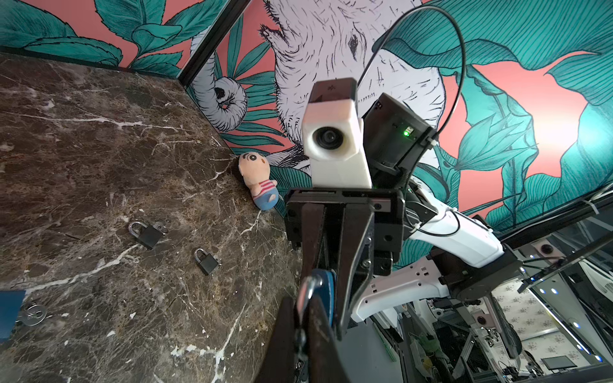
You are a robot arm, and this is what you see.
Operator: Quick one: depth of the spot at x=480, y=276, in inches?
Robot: 14.0 in
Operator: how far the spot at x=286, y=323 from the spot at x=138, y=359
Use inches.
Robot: 13.5 in
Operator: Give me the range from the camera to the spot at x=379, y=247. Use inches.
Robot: 7.2 in
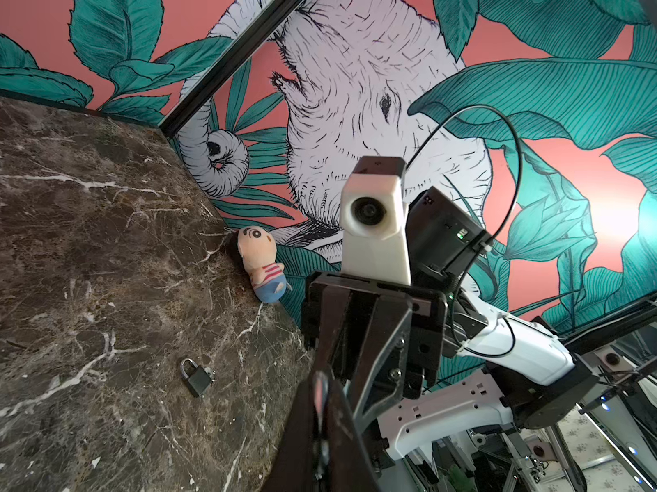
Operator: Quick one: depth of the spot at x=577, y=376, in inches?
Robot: 14.4 in
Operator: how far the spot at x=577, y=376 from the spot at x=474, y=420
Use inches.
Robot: 5.6 in
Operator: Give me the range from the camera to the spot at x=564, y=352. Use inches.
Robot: 14.8 in
